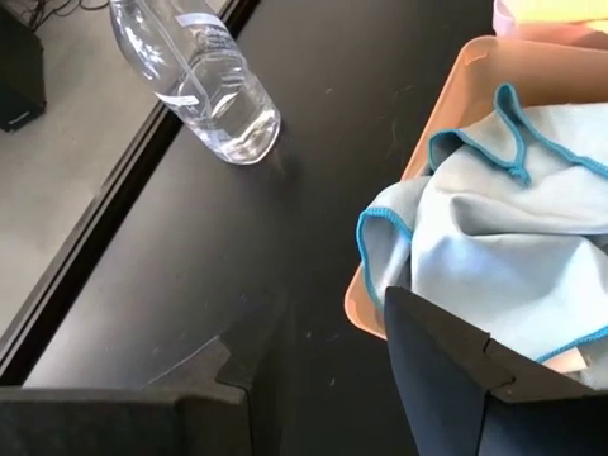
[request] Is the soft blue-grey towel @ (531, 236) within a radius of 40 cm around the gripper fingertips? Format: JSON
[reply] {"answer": true}
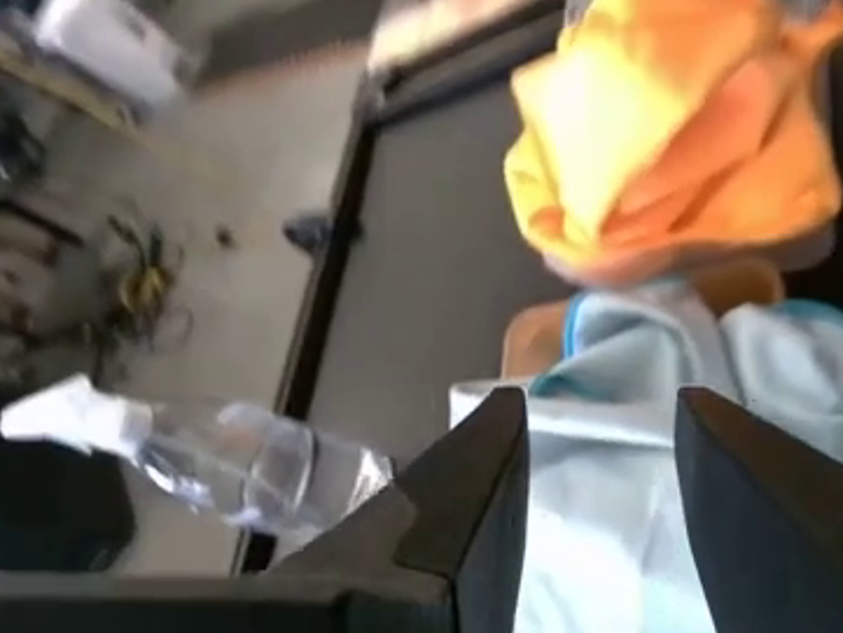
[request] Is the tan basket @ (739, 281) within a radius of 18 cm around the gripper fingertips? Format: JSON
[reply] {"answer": false}
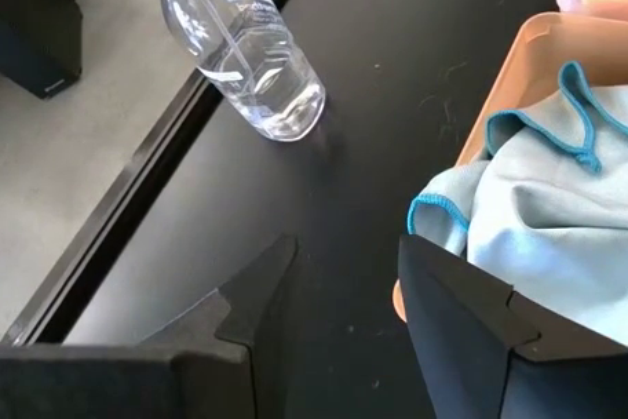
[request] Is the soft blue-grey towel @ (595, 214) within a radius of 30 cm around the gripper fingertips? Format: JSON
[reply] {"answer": true}
